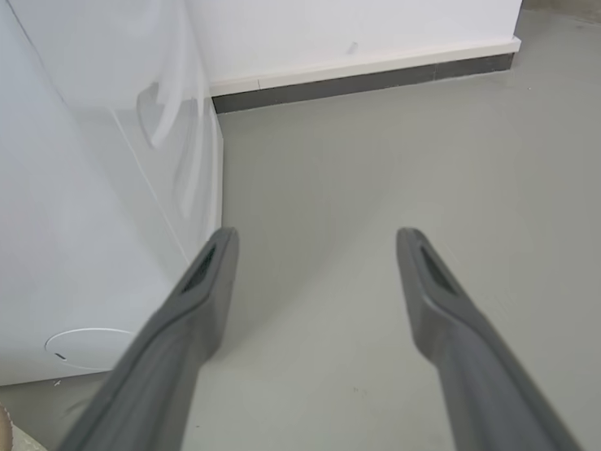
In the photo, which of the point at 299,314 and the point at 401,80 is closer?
the point at 299,314

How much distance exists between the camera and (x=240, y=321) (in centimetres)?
56.5

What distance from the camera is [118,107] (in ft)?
1.016

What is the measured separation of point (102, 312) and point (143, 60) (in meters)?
0.251

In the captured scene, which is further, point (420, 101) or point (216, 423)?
point (420, 101)

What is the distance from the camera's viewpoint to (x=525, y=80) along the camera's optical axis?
88.0 cm

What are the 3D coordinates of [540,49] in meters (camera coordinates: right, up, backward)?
(0.601, 0.443, -0.965)

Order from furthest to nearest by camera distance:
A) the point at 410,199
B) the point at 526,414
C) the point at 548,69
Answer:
the point at 548,69 > the point at 410,199 > the point at 526,414

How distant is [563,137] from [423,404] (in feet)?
1.945

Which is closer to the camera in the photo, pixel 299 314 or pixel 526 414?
pixel 526 414

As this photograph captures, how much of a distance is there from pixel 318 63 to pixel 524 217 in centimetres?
52.3

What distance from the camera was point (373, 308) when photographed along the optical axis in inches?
21.86

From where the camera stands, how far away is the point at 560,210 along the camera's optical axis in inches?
24.75

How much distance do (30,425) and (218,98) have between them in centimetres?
69.3

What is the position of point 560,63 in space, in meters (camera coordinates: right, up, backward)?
(0.616, 0.384, -0.910)

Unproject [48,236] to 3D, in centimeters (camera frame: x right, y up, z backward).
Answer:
(-19.4, -0.8, -30.9)

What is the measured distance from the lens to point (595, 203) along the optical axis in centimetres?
63.2

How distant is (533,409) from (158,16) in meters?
0.545

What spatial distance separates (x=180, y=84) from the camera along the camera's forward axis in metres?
0.546

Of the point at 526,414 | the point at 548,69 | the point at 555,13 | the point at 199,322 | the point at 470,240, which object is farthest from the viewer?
the point at 555,13

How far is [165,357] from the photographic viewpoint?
0.243ft

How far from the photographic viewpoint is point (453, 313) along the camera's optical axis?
8.1 centimetres

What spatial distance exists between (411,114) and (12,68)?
2.490 feet
